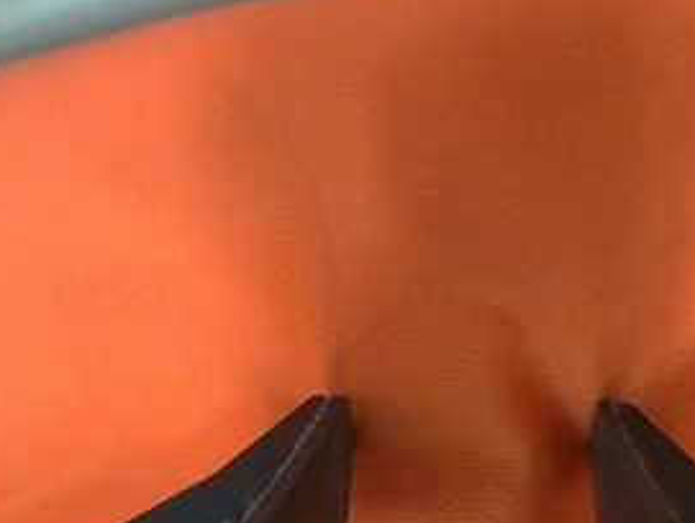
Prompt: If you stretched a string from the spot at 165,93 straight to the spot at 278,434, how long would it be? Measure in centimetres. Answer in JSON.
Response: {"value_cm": 4.8}

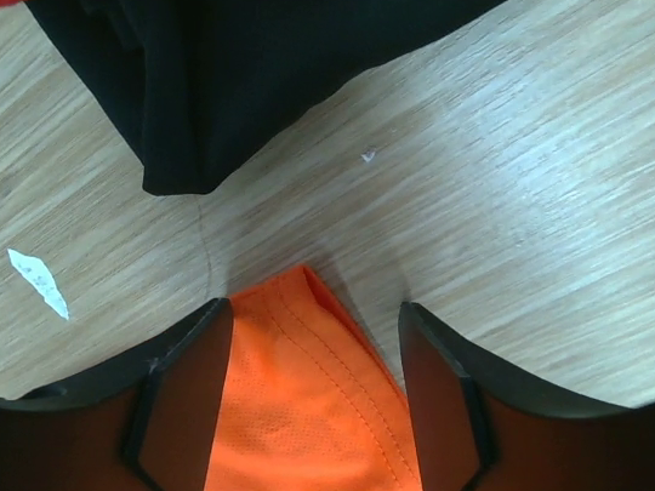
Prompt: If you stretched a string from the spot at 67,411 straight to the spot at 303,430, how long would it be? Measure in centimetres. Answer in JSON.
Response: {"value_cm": 12.8}

